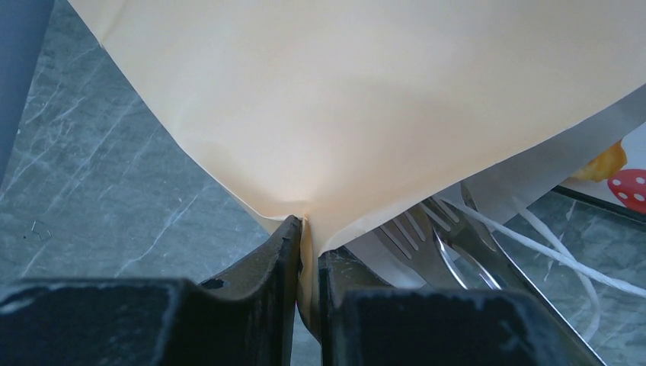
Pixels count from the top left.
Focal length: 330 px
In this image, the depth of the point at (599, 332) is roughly 259mm.
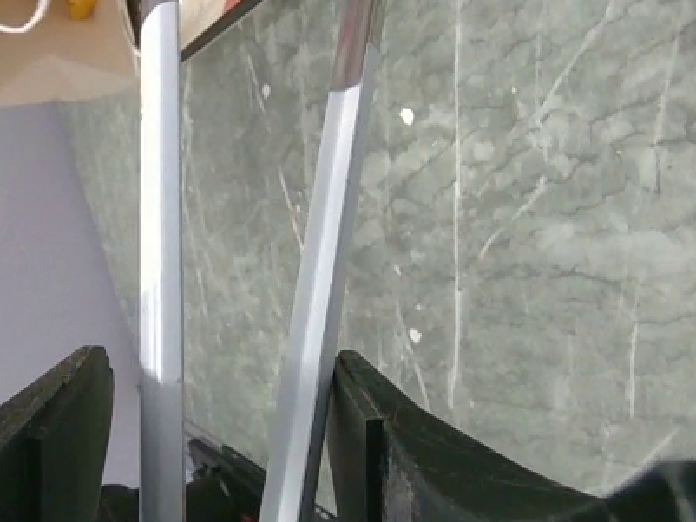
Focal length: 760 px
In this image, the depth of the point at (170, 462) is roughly 121mm.
